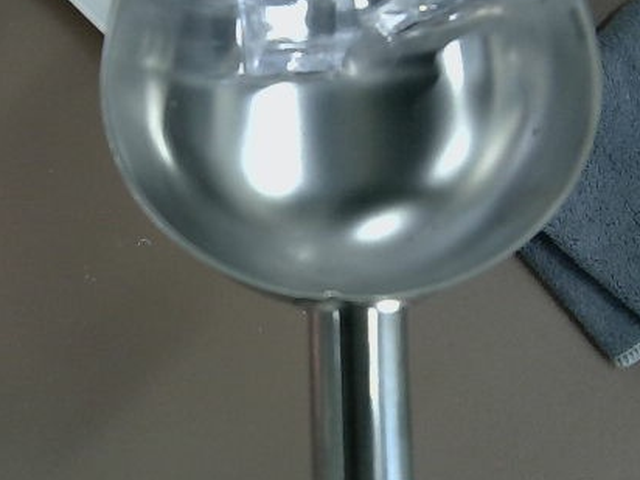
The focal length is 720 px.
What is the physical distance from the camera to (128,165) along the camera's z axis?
0.146 m

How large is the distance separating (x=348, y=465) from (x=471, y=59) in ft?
0.344

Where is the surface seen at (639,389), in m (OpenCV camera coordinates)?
(0.136, 0.064, 0.311)

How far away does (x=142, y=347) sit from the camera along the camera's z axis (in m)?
0.312

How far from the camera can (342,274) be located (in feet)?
0.459

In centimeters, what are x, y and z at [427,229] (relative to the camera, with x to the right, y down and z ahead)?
(2.3, -0.2, 15.3)

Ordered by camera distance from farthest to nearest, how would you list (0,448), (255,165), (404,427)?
(0,448), (255,165), (404,427)

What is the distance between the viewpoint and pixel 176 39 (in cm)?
15.5

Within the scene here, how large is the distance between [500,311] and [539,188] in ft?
0.487

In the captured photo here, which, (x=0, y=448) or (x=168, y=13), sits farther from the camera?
(x=0, y=448)

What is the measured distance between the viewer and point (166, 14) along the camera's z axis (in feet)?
0.518

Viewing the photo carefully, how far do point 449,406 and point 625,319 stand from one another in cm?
8.4

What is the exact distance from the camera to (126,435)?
1.008 ft

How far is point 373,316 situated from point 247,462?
22.0 centimetres

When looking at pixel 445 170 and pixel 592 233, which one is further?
pixel 592 233

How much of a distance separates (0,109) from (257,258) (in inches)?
9.20

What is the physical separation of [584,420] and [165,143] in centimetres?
23.7

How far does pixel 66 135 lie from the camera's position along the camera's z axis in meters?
0.323

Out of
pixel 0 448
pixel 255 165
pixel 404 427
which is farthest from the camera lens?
pixel 0 448

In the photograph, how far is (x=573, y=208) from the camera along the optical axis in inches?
12.29

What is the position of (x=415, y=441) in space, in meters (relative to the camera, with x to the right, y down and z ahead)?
(0.040, 0.086, 0.308)

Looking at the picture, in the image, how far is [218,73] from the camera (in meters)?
0.154
